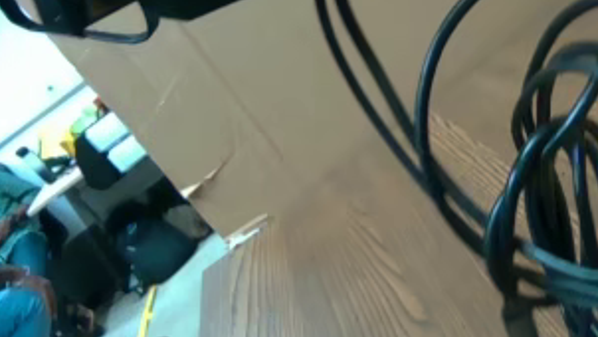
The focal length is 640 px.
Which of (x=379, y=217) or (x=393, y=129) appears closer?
(x=379, y=217)

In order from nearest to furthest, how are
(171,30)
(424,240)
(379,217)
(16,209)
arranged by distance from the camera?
(424,240) < (379,217) < (171,30) < (16,209)

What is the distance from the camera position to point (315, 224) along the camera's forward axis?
86.7cm

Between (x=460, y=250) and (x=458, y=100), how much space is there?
35.3 centimetres

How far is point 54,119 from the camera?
3.746m

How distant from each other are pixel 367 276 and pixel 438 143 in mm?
235

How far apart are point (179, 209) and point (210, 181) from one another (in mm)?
2745

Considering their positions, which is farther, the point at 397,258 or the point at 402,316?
the point at 397,258

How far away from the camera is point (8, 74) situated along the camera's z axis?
145.40 inches

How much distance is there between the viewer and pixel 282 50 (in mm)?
936

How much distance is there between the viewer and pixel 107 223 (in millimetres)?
3675

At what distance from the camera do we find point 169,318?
3259 mm

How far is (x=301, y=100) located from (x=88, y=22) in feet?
2.460

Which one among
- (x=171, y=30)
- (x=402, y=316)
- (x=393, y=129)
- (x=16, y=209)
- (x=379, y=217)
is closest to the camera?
(x=402, y=316)

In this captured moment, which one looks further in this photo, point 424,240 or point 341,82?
point 341,82

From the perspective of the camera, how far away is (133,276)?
368.2cm

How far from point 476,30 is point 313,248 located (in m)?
0.431

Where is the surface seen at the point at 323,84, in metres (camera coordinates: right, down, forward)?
(0.040, -0.123, 0.958)

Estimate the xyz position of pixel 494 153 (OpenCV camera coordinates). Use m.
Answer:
(0.223, -0.017, 0.714)

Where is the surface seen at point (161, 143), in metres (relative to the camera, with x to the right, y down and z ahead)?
(-0.188, -0.033, 0.953)

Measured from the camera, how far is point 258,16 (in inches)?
36.13

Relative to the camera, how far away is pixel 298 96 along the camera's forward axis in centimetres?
95.8

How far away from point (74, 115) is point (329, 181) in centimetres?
307.5
